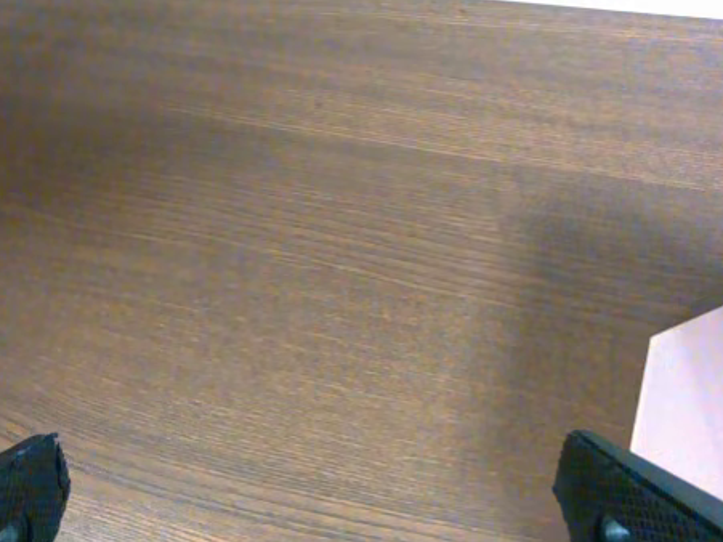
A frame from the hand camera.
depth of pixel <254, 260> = 35.7 cm.
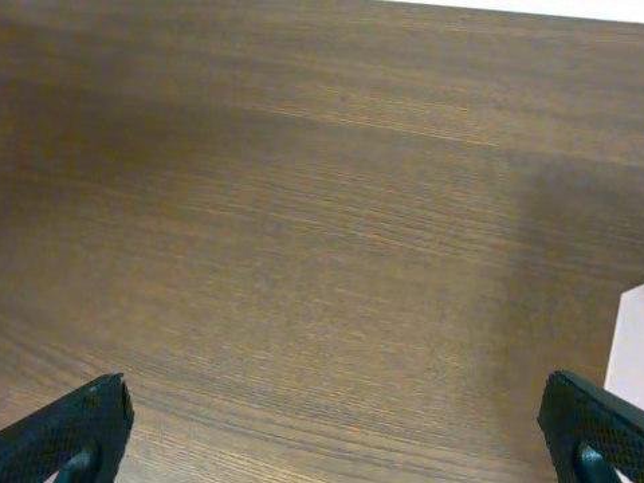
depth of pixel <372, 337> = 32.3 cm.
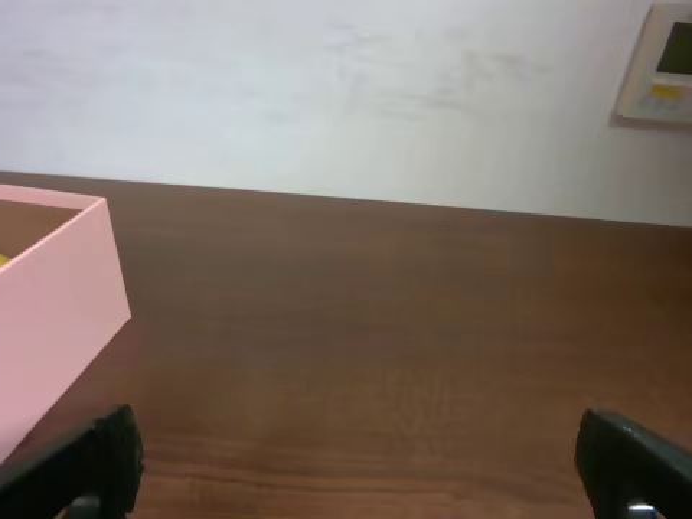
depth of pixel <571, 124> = 55.8 cm.
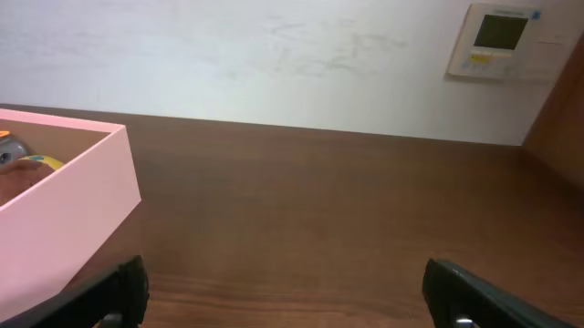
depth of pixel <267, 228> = 35.5 cm.
